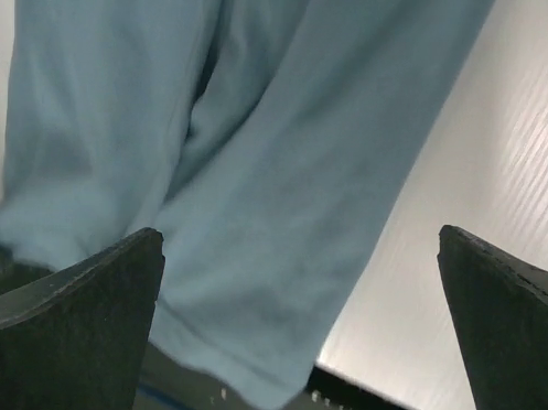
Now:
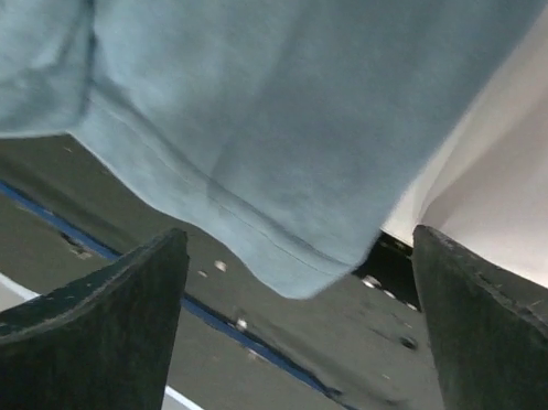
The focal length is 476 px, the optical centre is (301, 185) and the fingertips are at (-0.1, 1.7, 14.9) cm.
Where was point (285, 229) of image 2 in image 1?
[259, 369]
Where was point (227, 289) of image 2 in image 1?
out of view
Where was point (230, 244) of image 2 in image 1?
[229, 381]
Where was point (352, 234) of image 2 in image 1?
[297, 370]
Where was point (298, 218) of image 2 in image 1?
[266, 363]
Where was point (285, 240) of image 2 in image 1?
[260, 375]
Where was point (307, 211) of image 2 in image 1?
[271, 358]
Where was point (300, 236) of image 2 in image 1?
[268, 373]
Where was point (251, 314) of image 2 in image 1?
out of view
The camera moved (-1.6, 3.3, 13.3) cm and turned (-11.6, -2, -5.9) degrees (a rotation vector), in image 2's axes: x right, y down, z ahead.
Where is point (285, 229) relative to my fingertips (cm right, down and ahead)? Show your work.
Match in image 1: (259, 369)
Lens distortion: small, but the point shifts too little to triangulate reliably
Depth ≈ 15.2 cm
Right of the camera = (x - centre x) * depth / focal length = (285 - 301) * 15.2 / 476 = -0.5 cm
Down from the camera = (y - centre y) * depth / focal length = (229 - 185) * 15.2 / 476 = 1.4 cm
From the fingertips = (right, down, depth) - fingertips = (-0.5, 1.4, 15.2) - (-0.1, 1.7, 14.9) = (-0.4, -0.3, 0.3) cm
Would closing now pinch that exact spot? yes
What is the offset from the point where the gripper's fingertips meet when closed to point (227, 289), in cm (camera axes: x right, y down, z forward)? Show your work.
Match in image 1: out of view, so can't triangulate
Depth ≈ 19.0 cm
Right of the camera = (x - centre x) * depth / focal length = (227 - 301) * 19.0 / 476 = -3.0 cm
Down from the camera = (y - centre y) * depth / focal length = (289 - 185) * 19.0 / 476 = 4.2 cm
From the fingertips = (right, down, depth) - fingertips = (-3.0, 4.2, 19.0) - (-0.1, 1.7, 14.9) = (-2.9, 2.5, 4.1) cm
Would closing now pinch that exact spot? no
